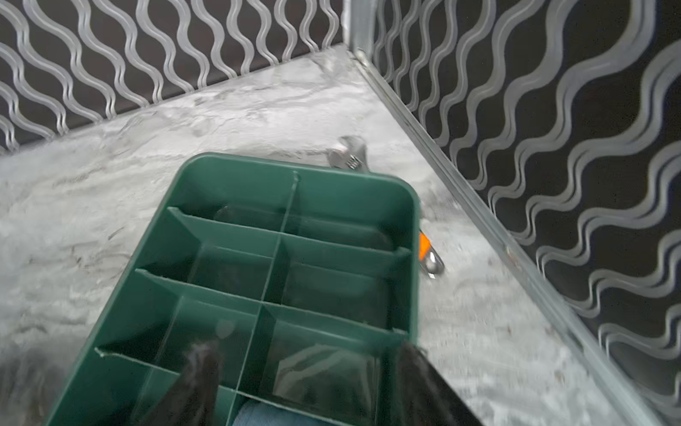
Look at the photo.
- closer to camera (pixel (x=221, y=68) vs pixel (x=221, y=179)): pixel (x=221, y=179)
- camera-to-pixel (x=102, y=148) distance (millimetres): 391
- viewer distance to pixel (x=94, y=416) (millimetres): 200
